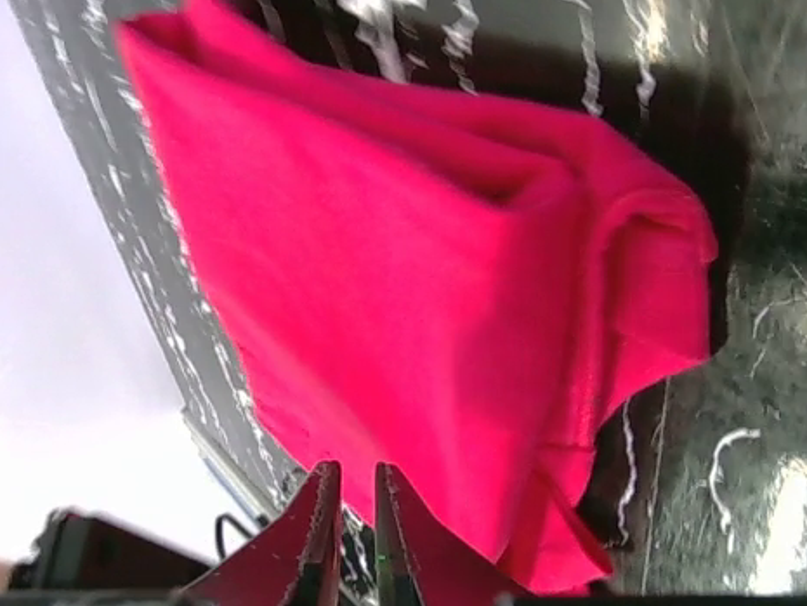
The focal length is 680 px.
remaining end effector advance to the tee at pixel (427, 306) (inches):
1.4
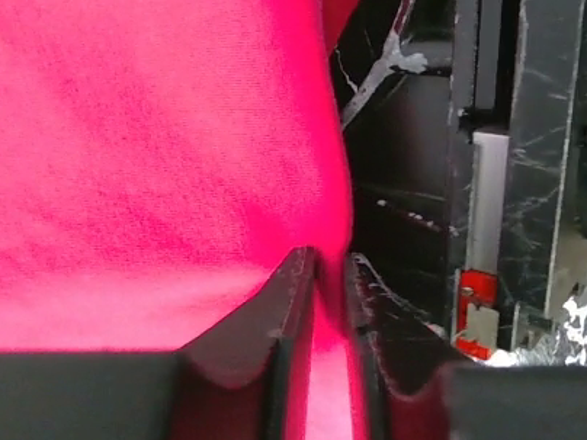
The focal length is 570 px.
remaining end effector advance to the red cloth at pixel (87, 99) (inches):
1.4
